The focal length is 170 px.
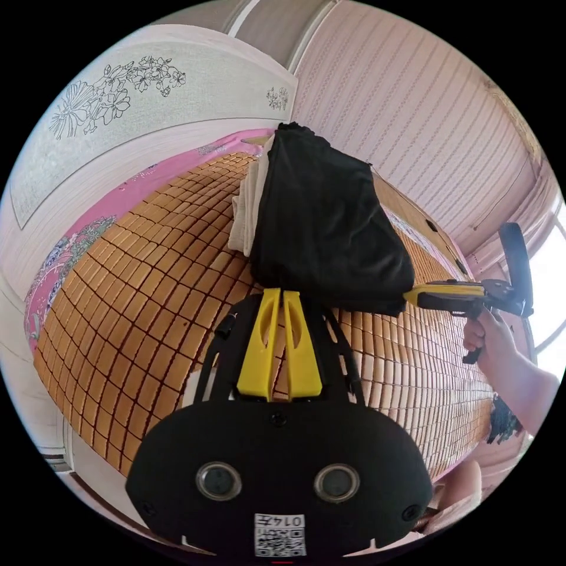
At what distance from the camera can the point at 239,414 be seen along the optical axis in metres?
0.046

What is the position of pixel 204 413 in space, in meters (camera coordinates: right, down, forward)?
(-0.029, 0.044, 0.045)

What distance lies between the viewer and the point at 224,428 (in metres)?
0.041

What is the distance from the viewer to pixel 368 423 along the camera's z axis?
0.042 metres

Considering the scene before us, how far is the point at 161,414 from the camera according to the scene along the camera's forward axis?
99 millimetres

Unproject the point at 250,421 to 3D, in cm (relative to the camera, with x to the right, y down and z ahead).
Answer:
(-1.2, 4.4, 4.4)

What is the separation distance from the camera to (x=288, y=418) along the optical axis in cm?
4.6

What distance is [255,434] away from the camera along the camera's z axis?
0.132ft

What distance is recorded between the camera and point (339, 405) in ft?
0.161

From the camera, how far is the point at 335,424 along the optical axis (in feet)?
0.142

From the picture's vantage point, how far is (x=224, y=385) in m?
0.060
